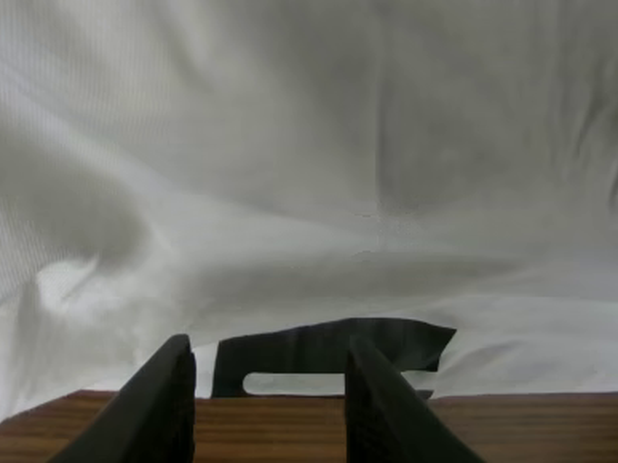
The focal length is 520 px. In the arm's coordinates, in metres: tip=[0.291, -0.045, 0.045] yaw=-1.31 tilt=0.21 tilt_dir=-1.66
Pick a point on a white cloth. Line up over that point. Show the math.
White cloth: pixel (221, 112)
Spot straight below the gripper: (229, 191)
Offset right in the picture ~ -0.001 m
Offset up in the picture ~ 0.024 m
Picture right, in the arm's axes = (cos(yaw), sin(yaw)) = (cos(-1.31), sin(-1.31)) = (0.258, -0.966)
Picture up, in the arm's axes = (-sin(yaw), cos(yaw)) = (0.966, 0.258)
Move = offset right * picture right + offset up * picture up = -0.001 * (0.258, -0.966) + 0.024 * (0.966, 0.258) = (0.023, 0.007) m
Goal = tip + move = (0.291, -0.045) + (0.023, 0.007) = (0.314, -0.038) m
Distance to move = sqrt(0.023**2 + 0.007**2) = 0.024 m
Lined up to begin with (within 0.02 m)? 0.024 >= 0.02, so no
